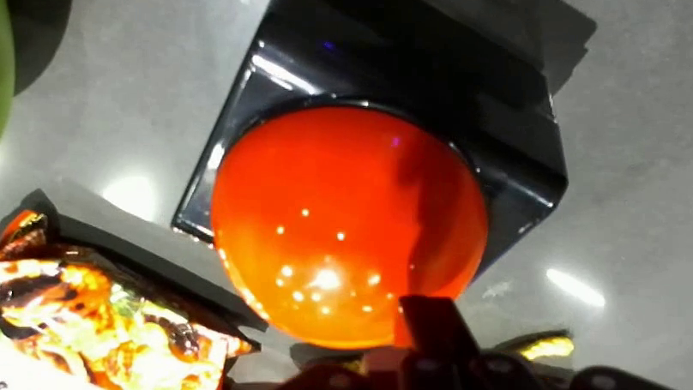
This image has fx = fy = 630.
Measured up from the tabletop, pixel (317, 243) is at 4.4 in.
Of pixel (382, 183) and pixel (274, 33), pixel (274, 33) is lower.
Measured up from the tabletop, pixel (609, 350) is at 0.0 in.
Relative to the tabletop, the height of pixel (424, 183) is 3.7 in.
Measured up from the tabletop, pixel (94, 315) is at 1.7 in.
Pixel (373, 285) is 4.6 in above the tabletop.
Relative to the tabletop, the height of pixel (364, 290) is 4.6 in.
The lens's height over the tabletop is 9.5 in.
